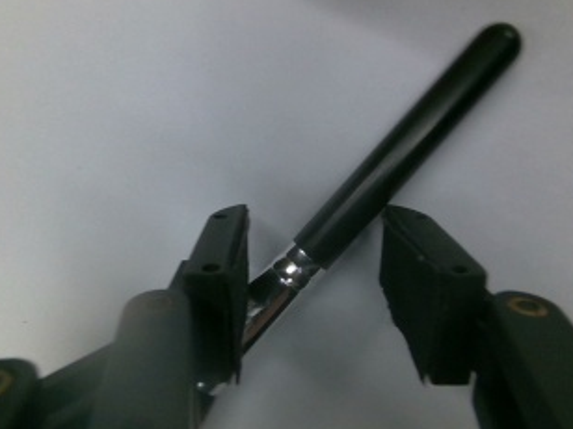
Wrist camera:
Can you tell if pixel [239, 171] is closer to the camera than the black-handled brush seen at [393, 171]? No
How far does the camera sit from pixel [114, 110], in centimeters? Around 12.4 cm
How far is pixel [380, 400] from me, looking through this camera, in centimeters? Around 11.4 cm
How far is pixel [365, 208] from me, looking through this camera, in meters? Around 0.092 m
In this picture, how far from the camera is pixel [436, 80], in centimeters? Around 10.6 cm
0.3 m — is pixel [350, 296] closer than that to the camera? Yes
